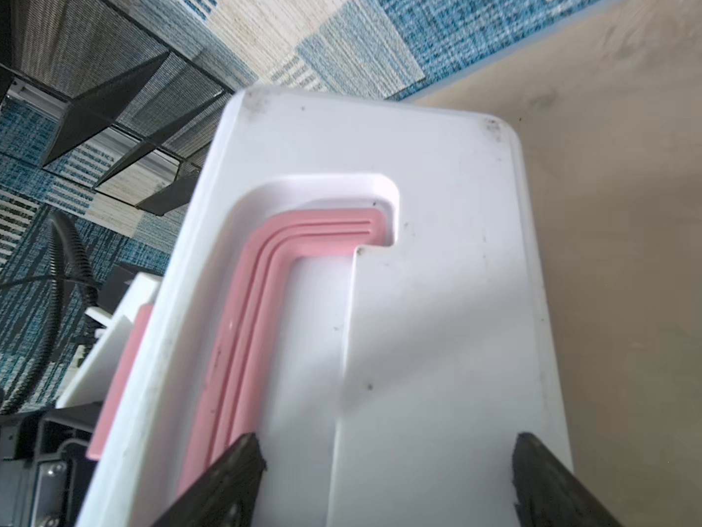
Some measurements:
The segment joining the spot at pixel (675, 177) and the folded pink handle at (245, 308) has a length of 23cm.
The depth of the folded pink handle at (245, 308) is 12cm.
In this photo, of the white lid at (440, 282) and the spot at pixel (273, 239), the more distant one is the spot at pixel (273, 239).
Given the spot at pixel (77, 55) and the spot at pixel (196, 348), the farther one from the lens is the spot at pixel (77, 55).
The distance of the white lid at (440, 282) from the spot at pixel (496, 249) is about 2cm.
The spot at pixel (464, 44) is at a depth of 35cm.
